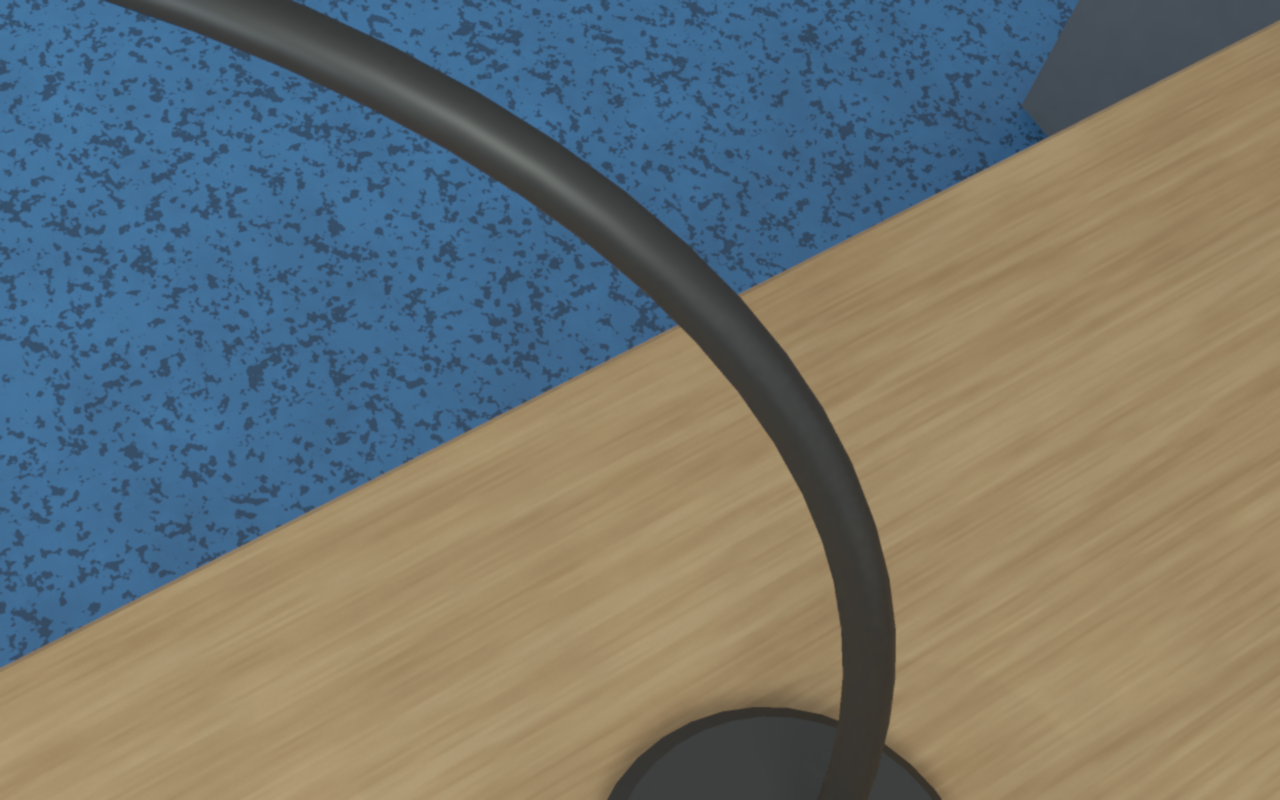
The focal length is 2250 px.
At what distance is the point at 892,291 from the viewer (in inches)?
28.88

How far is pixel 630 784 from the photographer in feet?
2.010

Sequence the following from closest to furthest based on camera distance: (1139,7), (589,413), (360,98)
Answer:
(360,98), (589,413), (1139,7)

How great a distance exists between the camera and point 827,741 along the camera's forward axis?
2.063ft

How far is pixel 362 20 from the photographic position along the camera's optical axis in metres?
1.579

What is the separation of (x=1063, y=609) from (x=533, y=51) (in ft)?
3.219

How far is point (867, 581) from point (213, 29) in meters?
0.170

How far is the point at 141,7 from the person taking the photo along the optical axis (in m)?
0.395

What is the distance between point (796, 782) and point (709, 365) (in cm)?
14.5

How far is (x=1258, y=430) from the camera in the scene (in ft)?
2.407

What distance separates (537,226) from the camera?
4.983 ft

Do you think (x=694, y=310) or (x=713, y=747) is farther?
(x=713, y=747)

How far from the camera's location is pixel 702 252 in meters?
1.534

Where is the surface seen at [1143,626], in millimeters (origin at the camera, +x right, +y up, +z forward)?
(154, -69, 688)

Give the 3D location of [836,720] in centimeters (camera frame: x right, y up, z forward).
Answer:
(5.6, -9.1, 63.8)

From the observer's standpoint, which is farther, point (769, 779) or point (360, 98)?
point (769, 779)

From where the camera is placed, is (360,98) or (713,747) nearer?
(360,98)

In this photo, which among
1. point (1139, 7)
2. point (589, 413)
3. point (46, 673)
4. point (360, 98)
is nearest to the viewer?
point (360, 98)

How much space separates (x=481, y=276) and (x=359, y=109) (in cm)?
15.4

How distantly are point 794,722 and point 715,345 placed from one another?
244mm

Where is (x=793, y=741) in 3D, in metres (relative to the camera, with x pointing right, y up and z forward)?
(0.043, -0.095, 0.627)

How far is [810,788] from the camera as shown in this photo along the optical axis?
621 mm

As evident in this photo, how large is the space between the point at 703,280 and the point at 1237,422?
1.242 feet
